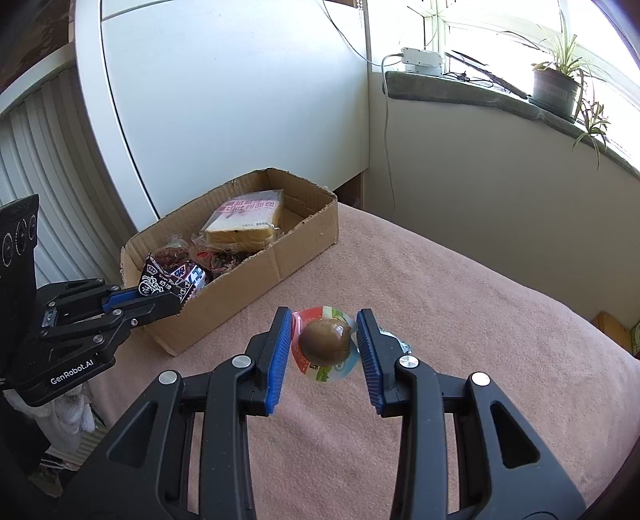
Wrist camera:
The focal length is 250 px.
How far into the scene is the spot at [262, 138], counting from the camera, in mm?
about 422 millimeters
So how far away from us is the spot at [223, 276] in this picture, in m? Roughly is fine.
about 0.21 meters
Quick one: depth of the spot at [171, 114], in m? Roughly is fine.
about 0.27 meters
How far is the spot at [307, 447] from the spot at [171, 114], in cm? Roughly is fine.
about 43 centimeters
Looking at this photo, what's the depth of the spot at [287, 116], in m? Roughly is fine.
about 0.44 meters
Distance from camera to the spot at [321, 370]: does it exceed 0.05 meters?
yes
